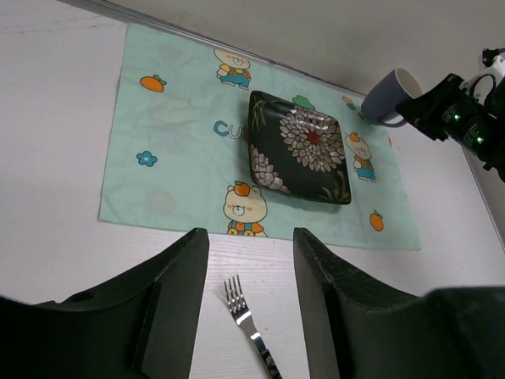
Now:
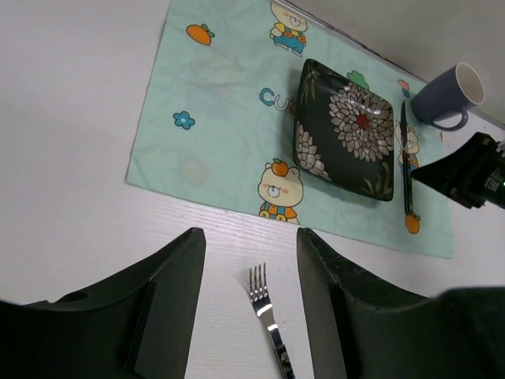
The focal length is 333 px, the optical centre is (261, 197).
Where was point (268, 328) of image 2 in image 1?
[251, 337]
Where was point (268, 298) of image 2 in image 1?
[246, 308]
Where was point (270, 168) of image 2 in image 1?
[233, 190]
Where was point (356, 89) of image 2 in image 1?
[302, 111]
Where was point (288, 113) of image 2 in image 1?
[242, 139]
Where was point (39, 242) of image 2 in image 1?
[22, 284]
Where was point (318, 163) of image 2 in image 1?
[276, 179]
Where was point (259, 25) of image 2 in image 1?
[206, 68]
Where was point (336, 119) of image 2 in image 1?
[288, 139]
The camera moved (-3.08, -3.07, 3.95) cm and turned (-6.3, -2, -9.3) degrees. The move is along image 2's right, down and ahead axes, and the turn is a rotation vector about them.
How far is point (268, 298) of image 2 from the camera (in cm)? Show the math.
Match in image 1: (246, 308)
Lens distortion: small
Without the rotation = (246, 308) rotated by (6.3, 2, 9.3) degrees = (244, 266)
Shift in y = 266 - 298 = -32 px
Pixels from centre = 266 - 197 = 69 px
Depth = (focal length * move down - pixels from centre * move ahead) / shift = (333 * (-3.07) - 69 * 3.95) / (-32) = (-1022.31 - 272.55) / (-32) = -1294.86 / (-32) = 40.5 cm
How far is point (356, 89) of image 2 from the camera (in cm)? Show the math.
Match in image 1: (302, 111)
Lens distortion: small
Without the rotation = (302, 111) rotated by (6.3, 2, 9.3) degrees = (332, 79)
Shift in x = 332 - 356 = -24 px
Pixels from centre = 332 - 261 = 71 px
Depth = (focal length * move right - pixels from centre * move ahead) / shift = (333 * (-3.08) - 71 * 3.95) / (-24) = (-1025.64 - 280.45) / (-24) = -1306.09 / (-24) = 54.4 cm
